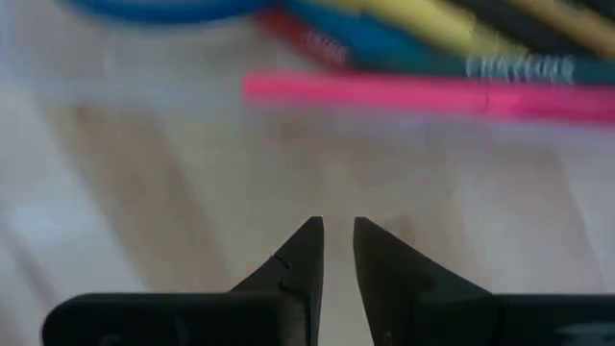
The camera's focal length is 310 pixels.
> Need the left-right offset of the pens @ (x=413, y=91) wrt the fingertips. Use inches.
right by 1.0
> Is the gripper going to be short of the pens @ (x=413, y=91) even after moving 1.2 inches in the direction it points?
no
> The pens @ (x=413, y=91) relative to the end effector axis, up/down, as seen from the wrist camera? Use inches.
up by 1.8
